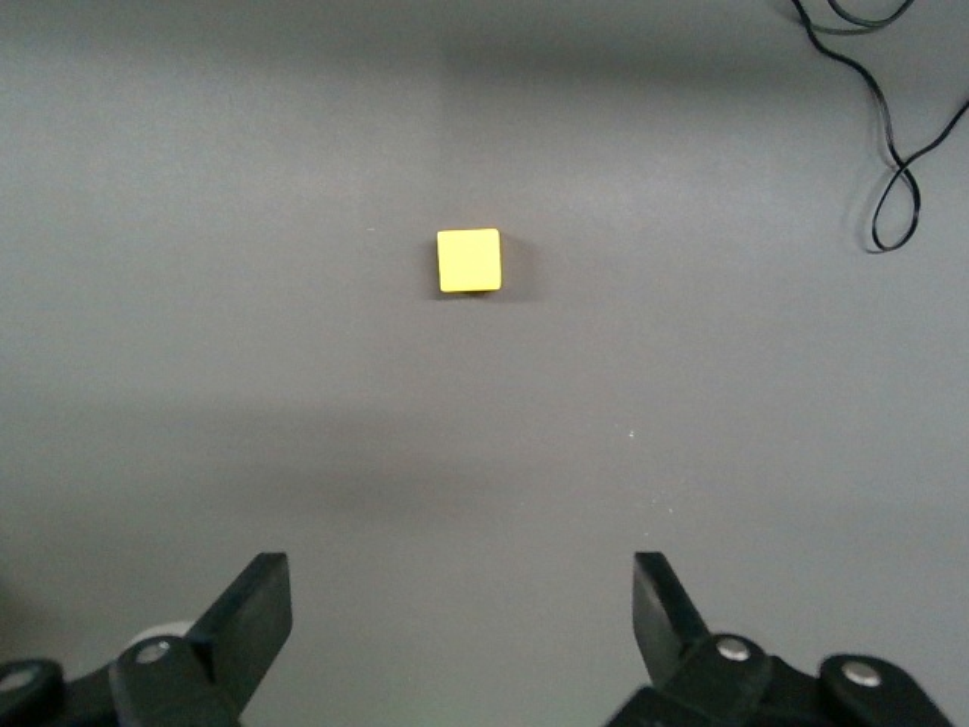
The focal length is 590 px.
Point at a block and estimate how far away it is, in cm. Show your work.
Location: (470, 253)
Opposite edges: (439, 260), (500, 260)
Size in the image = 500 - 439 = 61 px
Physical size ≈ 5.0 cm
Distance = focal length · physical size / size in the image = 590 · 5.0 / 61 = 48.4 cm
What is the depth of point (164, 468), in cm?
58.6
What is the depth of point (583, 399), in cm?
55.7
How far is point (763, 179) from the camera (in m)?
0.52
